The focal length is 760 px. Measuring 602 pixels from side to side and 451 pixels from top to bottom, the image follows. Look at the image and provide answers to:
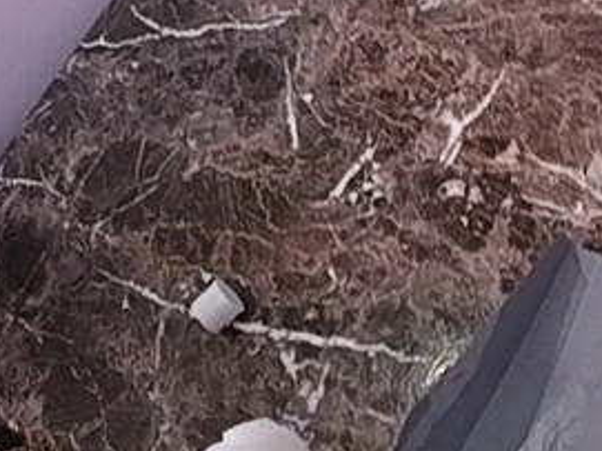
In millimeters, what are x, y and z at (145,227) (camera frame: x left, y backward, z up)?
(112, -543, -1)

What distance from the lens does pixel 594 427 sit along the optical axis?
306mm

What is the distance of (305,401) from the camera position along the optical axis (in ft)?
1.308

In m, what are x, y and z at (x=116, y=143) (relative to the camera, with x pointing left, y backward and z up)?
(0.152, -0.618, 0.069)

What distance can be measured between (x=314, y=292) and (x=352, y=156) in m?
0.090

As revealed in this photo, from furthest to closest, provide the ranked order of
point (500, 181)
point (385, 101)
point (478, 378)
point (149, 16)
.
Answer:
1. point (149, 16)
2. point (385, 101)
3. point (500, 181)
4. point (478, 378)

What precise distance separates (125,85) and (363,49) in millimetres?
245

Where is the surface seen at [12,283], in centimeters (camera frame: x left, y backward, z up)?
(24.2, -60.7, -4.7)

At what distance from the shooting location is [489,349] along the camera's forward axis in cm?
32.9

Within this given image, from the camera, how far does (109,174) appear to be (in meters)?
0.601

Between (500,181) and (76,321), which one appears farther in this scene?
(76,321)

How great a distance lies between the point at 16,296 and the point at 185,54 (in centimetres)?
24.6

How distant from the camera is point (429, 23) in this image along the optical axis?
48.5 cm

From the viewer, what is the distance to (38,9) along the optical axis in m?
0.759

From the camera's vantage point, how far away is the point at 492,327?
1.073 ft

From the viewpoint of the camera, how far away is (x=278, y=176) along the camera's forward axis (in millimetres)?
492

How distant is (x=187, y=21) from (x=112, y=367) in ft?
1.047

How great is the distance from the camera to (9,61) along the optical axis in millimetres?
755

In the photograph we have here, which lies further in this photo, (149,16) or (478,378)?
(149,16)

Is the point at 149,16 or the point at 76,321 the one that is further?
the point at 149,16

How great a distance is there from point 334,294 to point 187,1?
14.39 inches

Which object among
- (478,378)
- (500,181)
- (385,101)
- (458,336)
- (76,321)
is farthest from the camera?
(76,321)

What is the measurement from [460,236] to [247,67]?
9.62 inches
